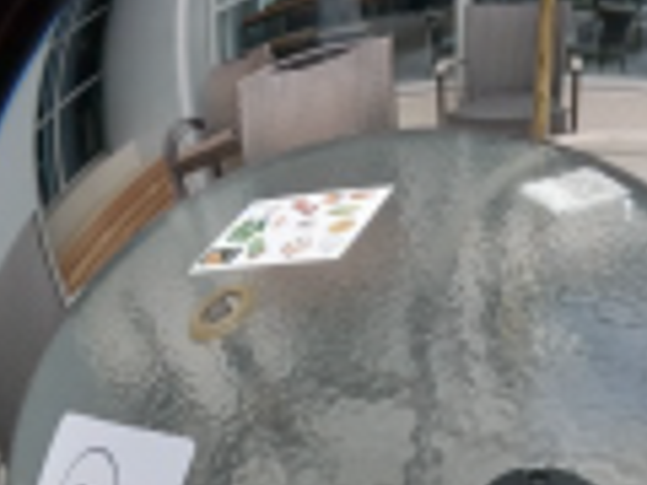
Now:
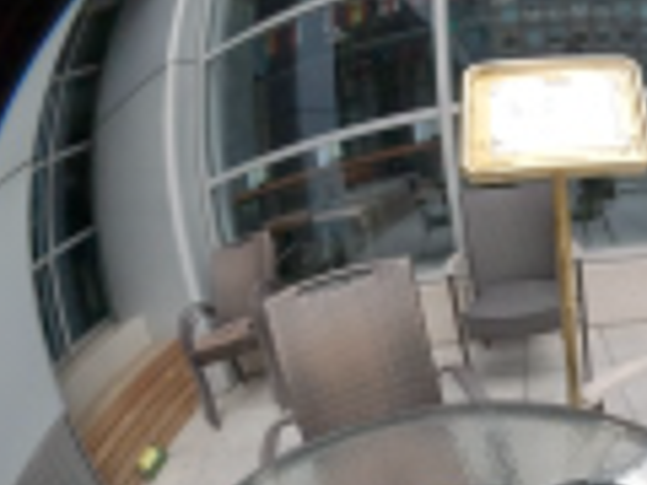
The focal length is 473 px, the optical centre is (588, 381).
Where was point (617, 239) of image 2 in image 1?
[628, 76]
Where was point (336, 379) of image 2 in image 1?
[295, 152]
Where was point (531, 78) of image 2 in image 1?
out of view
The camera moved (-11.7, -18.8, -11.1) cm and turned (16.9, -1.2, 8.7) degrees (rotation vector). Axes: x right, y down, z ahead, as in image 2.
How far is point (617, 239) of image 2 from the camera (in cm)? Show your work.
Match in image 1: (628, 76)
Lens distortion: too large to triangulate
Depth by eye ≈ 295.0 cm
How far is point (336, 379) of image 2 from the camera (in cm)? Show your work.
Match in image 1: (295, 152)
Lens distortion: too large to triangulate
Depth by eye ≈ 128.5 cm
